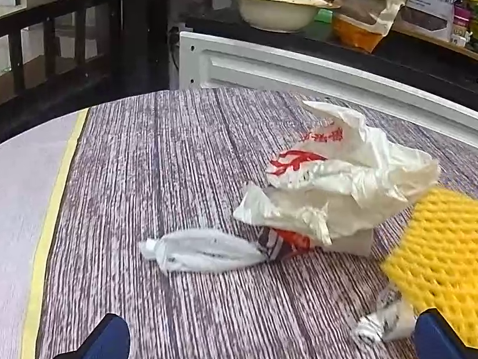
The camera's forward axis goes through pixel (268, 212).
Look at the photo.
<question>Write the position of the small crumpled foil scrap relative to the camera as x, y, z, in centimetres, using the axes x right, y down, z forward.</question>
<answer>(6.3, 6.6, 19.6)</answer>
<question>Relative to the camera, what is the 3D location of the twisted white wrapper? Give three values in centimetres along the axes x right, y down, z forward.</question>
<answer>(-4.6, 2.7, 23.2)</answer>
